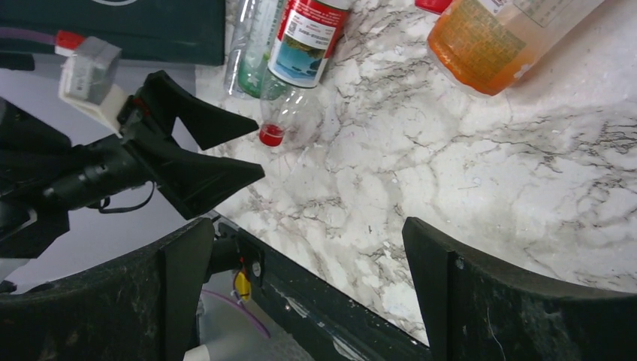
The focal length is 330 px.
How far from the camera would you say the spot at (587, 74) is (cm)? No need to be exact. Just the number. 20
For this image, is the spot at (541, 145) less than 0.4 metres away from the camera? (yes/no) Yes
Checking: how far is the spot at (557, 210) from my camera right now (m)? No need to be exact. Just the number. 0.21
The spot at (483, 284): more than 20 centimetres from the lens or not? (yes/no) No
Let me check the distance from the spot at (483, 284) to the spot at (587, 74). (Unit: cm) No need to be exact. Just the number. 19
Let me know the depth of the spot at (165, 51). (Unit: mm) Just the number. 549
